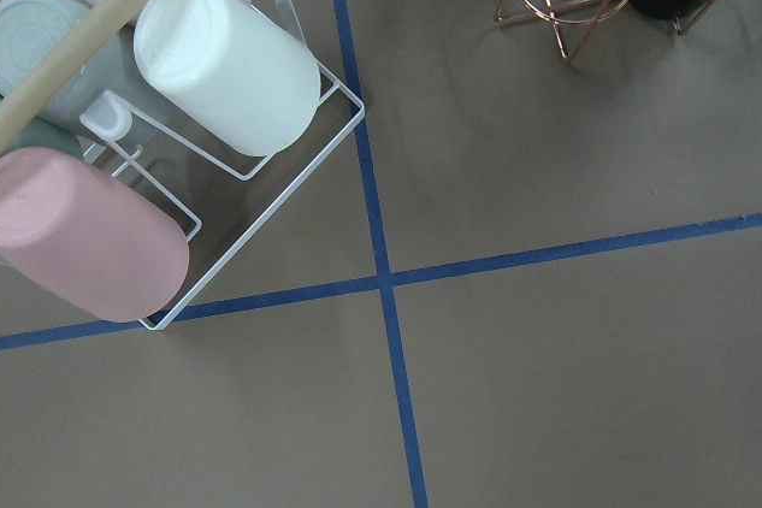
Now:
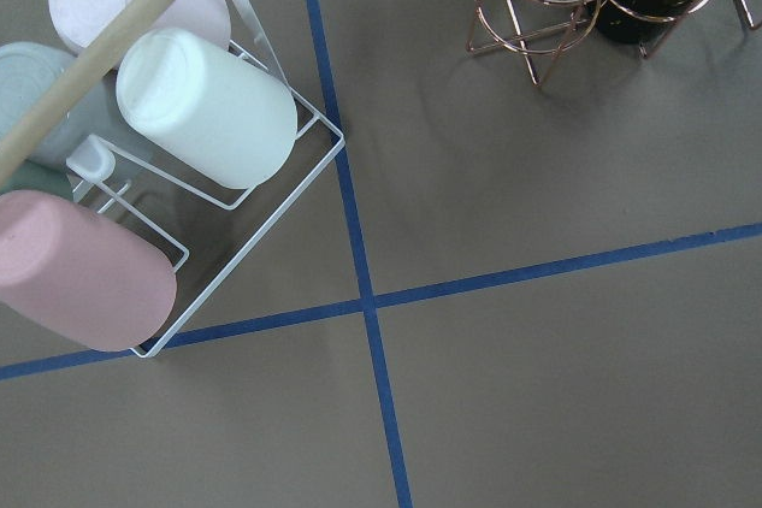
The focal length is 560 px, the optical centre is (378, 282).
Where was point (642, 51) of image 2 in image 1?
[676, 27]
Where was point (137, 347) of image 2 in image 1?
[146, 319]
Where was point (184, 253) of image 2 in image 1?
[196, 223]
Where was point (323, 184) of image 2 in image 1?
[341, 156]
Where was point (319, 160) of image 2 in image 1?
[338, 131]
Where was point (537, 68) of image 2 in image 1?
[566, 41]
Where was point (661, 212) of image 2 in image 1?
[690, 195]
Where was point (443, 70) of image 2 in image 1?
[469, 41]
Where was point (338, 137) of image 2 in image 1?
[358, 108]
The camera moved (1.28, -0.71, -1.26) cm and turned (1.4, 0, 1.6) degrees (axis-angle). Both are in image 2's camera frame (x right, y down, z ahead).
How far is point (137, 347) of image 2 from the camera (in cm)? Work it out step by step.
In image 1: (146, 319)
Lens distortion: small
With the camera's turn undone = (146, 319) rotated by (-1.4, 0, -1.6) degrees = (147, 339)
Disparity in x = 147 − 137 = 10 px
Pixels from centre = 147 − 378 = -231 px
Depth = (focal length × move right − pixels from centre × move ahead) / disparity = (560 × 1.28 − (-231) × (-1.26)) / 10 = (716.8 − 291.06) / 10 = 425.74 / 10 = 42.6 cm
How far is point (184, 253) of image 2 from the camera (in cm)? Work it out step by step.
In image 1: (196, 223)
Lens distortion: small
With the camera's turn undone = (196, 223) rotated by (-1.4, 0, -1.6) degrees = (195, 242)
Disparity in x = 195 − 184 = 11 px
Pixels from centre = 195 − 378 = -183 px
Depth = (focal length × move right − pixels from centre × move ahead) / disparity = (560 × 1.28 − (-183) × (-1.26)) / 11 = (716.8 − 230.58) / 11 = 486.22 / 11 = 44.2 cm
